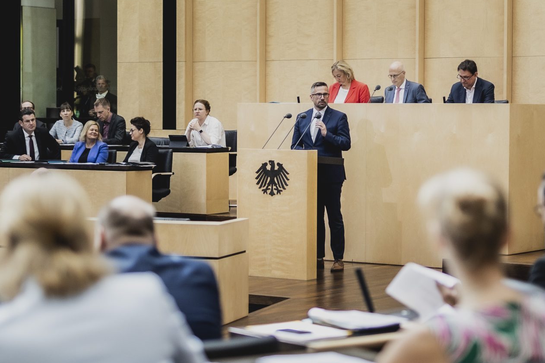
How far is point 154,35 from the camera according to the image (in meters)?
14.8

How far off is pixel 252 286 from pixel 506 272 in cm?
236

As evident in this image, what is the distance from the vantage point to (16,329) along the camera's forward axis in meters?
2.27

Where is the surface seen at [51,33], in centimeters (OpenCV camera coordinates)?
(-315, -212, 1626)

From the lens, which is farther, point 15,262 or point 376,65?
point 376,65

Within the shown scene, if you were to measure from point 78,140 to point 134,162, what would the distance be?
329 cm

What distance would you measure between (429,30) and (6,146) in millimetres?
4945

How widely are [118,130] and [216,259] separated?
6269 millimetres

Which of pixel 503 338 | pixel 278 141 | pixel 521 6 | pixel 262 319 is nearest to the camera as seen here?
pixel 503 338

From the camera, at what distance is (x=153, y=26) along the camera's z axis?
14.8 metres

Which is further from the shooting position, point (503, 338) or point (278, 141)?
point (278, 141)

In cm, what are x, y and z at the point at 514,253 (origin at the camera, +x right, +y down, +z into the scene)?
(195, 58, 905)

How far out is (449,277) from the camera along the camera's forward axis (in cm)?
337

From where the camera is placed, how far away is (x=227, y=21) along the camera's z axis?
14.4 m

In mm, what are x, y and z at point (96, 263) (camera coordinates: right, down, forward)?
(-359, 167, 2327)

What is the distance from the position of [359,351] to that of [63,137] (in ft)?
38.8

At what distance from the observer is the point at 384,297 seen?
7.94 m

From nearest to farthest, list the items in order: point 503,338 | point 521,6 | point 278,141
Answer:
point 503,338 < point 278,141 < point 521,6

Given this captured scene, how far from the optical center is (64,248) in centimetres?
234

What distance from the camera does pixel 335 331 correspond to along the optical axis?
138 inches

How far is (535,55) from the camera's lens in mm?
12434

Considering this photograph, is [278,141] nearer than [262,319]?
No

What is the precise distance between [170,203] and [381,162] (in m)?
3.41
